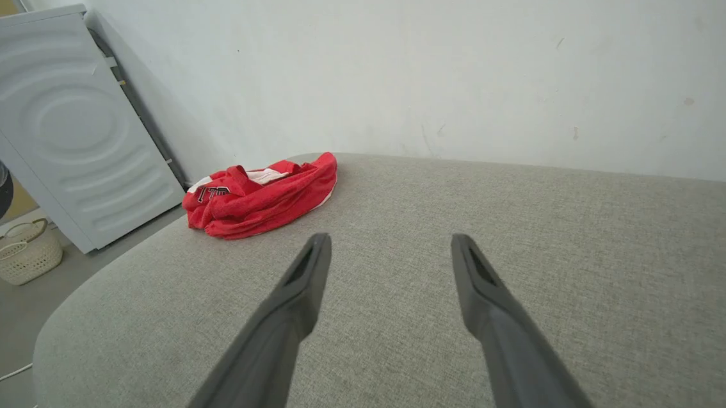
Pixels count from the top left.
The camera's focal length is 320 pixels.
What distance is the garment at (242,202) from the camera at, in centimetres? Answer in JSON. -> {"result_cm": 34.0}
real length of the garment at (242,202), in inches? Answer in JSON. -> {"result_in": 7.6}
